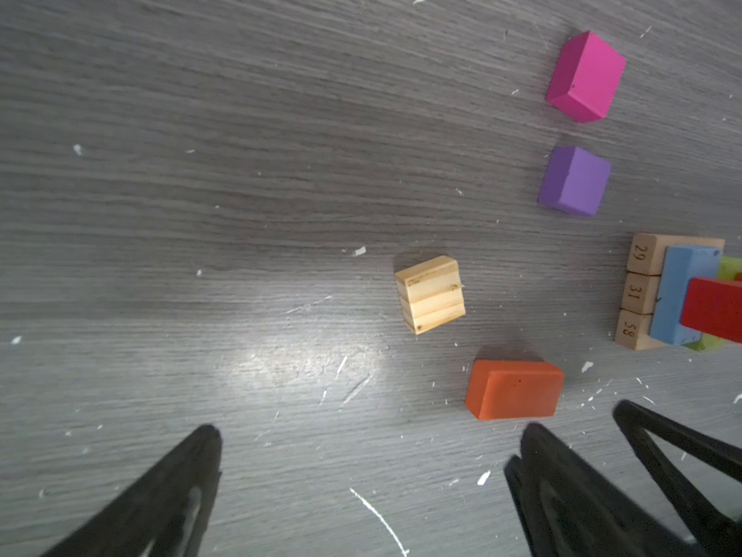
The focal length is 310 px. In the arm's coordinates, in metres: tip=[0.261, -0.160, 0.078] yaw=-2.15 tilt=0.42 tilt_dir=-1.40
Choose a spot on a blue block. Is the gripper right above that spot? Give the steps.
Blue block: pixel (686, 265)
Where the gripper would land: (320, 347)
Error right in the picture ~ 0.227 m
Error up in the picture ~ 0.031 m
Picture right, in the arm's axes = (cos(yaw), sin(yaw)) = (cos(-2.15), sin(-2.15)) = (-0.547, -0.837)
Picture up, in the arm's axes = (-sin(yaw), cos(yaw)) = (0.837, -0.547)
Move = error right * picture right + error up * picture up = 0.227 * (-0.547, -0.837) + 0.031 * (0.837, -0.547) = (-0.098, -0.207) m
Goal = tip + move = (0.261, -0.160) + (-0.098, -0.207) = (0.163, -0.367) m
Distance to move = sqrt((-0.098)**2 + (-0.207)**2) = 0.229 m
Lined up (within 0.02 m)? 0.229 >= 0.02, so no
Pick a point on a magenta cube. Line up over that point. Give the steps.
Magenta cube: pixel (586, 77)
Where the gripper would land: (320, 347)
Error right in the picture ~ 0.136 m
Error up in the picture ~ 0.127 m
Picture right, in the arm's axes = (cos(yaw), sin(yaw)) = (cos(-2.15), sin(-2.15)) = (-0.547, -0.837)
Picture up, in the arm's axes = (-sin(yaw), cos(yaw)) = (0.837, -0.547)
Move = error right * picture right + error up * picture up = 0.136 * (-0.547, -0.837) + 0.127 * (0.837, -0.547) = (0.032, -0.183) m
Goal = tip + move = (0.261, -0.160) + (0.032, -0.183) = (0.293, -0.343) m
Distance to move = sqrt(0.032**2 + (-0.183)**2) = 0.186 m
Lined up before moving (within 0.02 m)? 0.186 >= 0.02, so no
